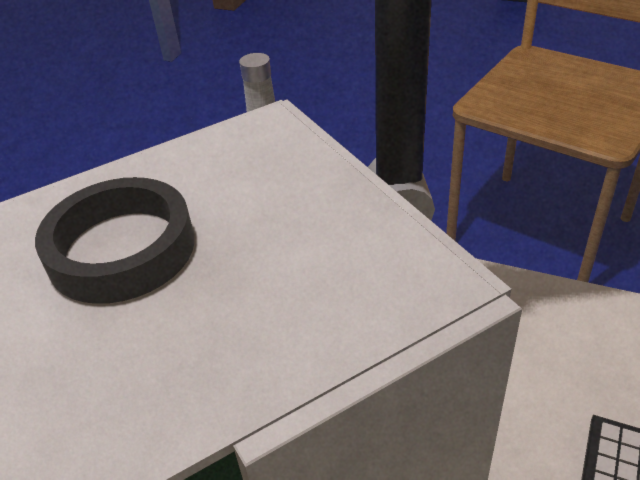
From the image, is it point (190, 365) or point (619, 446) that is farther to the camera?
point (619, 446)

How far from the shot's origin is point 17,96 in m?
2.809

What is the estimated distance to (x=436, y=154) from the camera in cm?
229.7

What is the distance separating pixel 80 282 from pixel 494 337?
0.250 meters

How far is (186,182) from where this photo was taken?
504 millimetres

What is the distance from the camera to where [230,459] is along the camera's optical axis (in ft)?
2.093

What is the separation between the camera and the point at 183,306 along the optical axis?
0.409 metres

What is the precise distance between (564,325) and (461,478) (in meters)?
0.343

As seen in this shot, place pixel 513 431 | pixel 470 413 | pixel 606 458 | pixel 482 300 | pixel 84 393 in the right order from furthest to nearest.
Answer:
pixel 513 431
pixel 606 458
pixel 470 413
pixel 482 300
pixel 84 393

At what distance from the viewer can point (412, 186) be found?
67.0cm

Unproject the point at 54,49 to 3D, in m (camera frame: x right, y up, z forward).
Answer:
(-1.243, 0.892, 3.123)

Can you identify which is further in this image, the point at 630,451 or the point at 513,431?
the point at 513,431

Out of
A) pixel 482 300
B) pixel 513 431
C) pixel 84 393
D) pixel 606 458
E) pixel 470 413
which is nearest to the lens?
pixel 84 393

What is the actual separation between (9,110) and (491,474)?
263.7cm

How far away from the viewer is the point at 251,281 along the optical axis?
1.382 feet

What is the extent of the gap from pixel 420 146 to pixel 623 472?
0.360m

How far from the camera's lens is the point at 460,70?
2716 millimetres

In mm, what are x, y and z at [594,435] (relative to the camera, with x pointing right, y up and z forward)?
(269, -192, 654)

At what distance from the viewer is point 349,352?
1.229ft

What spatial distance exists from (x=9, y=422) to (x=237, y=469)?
31.2 centimetres

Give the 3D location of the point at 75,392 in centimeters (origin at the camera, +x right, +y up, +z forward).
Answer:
(-13.5, -8.4, 36.7)

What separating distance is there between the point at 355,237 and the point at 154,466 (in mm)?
193

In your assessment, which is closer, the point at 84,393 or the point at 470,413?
the point at 84,393
